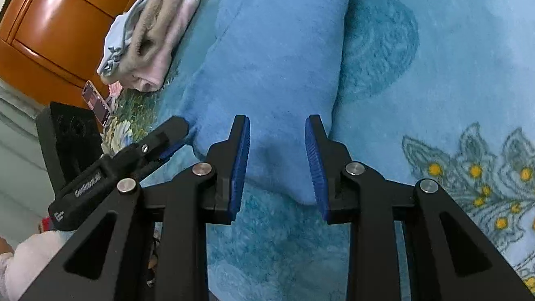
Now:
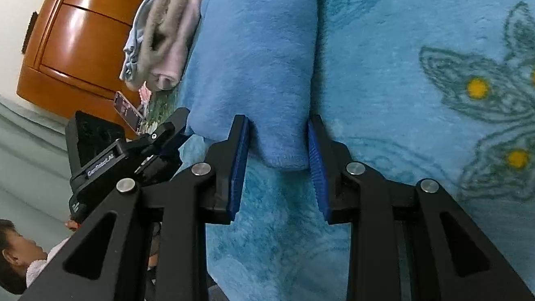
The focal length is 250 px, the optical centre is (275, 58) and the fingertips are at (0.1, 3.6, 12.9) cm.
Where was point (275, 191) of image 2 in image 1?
[276, 214]
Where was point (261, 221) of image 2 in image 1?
[261, 236]
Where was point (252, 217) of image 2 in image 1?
[251, 232]
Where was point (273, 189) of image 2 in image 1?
[275, 212]
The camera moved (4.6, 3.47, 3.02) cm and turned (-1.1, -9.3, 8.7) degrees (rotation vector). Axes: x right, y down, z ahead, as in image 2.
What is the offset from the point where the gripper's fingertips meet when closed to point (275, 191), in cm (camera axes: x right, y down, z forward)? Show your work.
Same point in image 1: (276, 214)
Lens distortion: too large to triangulate
Depth ≈ 13.5 cm
Right of the camera ≈ 0.0 cm
Down from the camera ≈ 8.0 cm
Offset = (right, down, depth) - fingertips = (0.0, 8.0, 13.5) - (0.1, 3.6, 12.9) = (-0.1, 4.4, 0.6) cm
Between the fingers? no
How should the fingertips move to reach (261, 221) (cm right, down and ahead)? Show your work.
Same point in image 1: (261, 236)
Lens distortion: too large to triangulate
Depth ≈ 13.4 cm
Right of the camera ≈ -0.9 cm
Down from the camera ≈ 10.3 cm
Offset = (right, down, depth) - fingertips = (-0.9, 10.3, 13.4) - (0.1, 3.6, 12.9) = (-1.0, 6.7, 0.5) cm
Between the fingers? no
